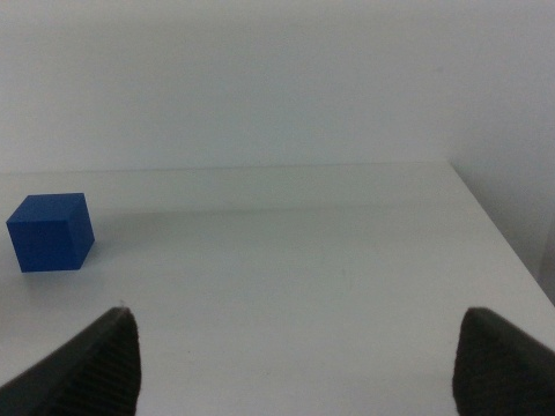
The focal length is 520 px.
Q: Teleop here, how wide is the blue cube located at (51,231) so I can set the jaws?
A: 68 mm
